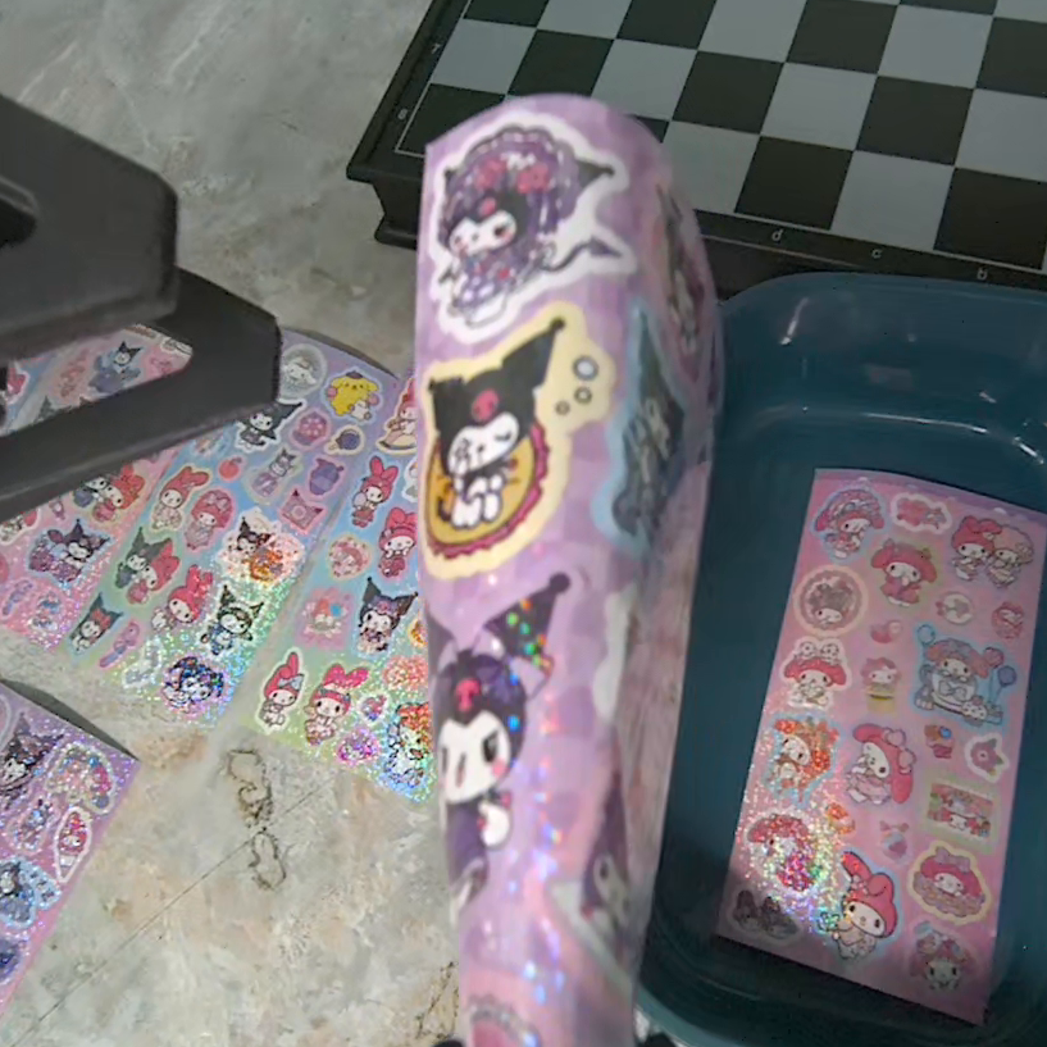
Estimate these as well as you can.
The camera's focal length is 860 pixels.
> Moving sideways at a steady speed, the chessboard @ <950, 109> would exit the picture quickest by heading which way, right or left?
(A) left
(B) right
B
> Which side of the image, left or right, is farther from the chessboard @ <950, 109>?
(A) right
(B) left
B
